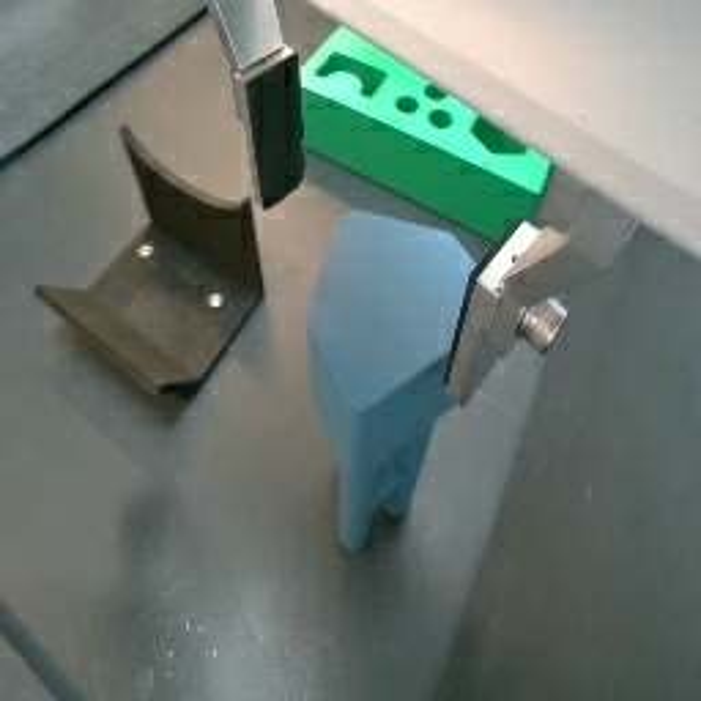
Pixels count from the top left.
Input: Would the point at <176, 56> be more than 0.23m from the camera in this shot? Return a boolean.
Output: true
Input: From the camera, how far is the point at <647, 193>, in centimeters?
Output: Roughly 6.2cm.
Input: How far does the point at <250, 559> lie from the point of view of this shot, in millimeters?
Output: Its depth is about 253mm.
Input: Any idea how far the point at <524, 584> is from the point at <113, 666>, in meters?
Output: roughly 0.221m
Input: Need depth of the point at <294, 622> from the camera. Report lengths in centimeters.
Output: 23.9cm.
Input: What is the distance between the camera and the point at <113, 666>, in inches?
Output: Estimated at 9.0in.
